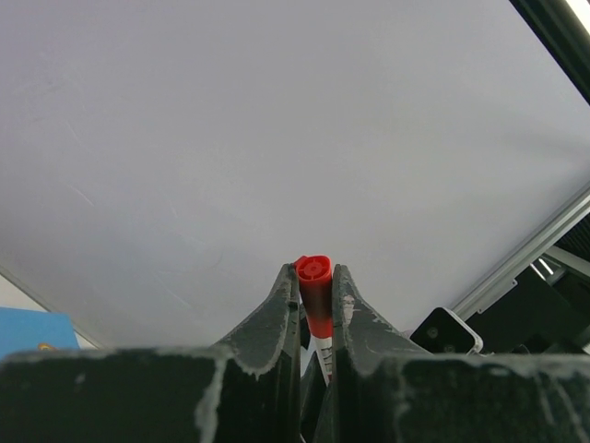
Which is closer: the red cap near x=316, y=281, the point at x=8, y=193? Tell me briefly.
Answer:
It looks like the red cap near x=316, y=281 is nearer.
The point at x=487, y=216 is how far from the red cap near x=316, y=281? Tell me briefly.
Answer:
It comes to 708 millimeters.
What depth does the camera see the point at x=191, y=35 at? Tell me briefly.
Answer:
It's about 673 millimeters away.
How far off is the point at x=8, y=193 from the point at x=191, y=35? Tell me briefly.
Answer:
Straight line: 428 millimeters.
